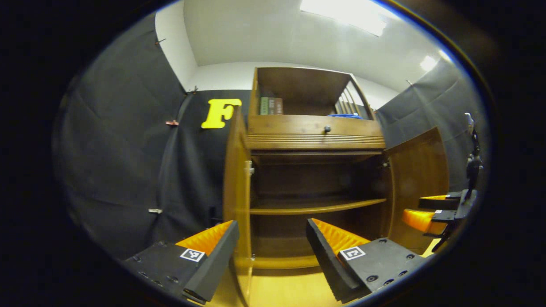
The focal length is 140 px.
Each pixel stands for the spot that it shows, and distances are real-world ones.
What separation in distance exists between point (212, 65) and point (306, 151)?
278.4 cm

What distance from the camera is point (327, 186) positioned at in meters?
0.769

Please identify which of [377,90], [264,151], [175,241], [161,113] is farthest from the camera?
[377,90]

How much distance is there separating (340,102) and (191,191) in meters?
1.311

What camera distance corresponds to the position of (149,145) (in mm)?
626

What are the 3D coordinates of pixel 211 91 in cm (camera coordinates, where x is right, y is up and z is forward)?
(-57.9, 66.5, 113.3)

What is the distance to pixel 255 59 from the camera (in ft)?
6.752

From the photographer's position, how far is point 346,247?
0.074m

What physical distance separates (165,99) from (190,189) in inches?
30.28

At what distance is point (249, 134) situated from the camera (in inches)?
19.29

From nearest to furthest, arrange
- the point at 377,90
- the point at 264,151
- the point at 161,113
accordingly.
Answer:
the point at 264,151
the point at 161,113
the point at 377,90

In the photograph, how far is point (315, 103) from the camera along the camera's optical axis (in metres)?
1.006

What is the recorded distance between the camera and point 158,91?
65.1 cm

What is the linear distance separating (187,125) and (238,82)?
138.1cm

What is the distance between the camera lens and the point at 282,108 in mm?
833

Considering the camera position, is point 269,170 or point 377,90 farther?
point 377,90

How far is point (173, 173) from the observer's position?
0.786 meters

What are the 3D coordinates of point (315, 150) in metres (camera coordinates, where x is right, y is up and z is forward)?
(0.148, 0.011, 0.481)

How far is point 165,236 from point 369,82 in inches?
138.65

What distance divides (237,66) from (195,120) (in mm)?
1811

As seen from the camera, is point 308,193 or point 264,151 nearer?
point 264,151

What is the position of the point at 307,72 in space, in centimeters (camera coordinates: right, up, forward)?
(21.6, 55.8, 71.5)

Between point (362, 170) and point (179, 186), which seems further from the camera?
point (179, 186)
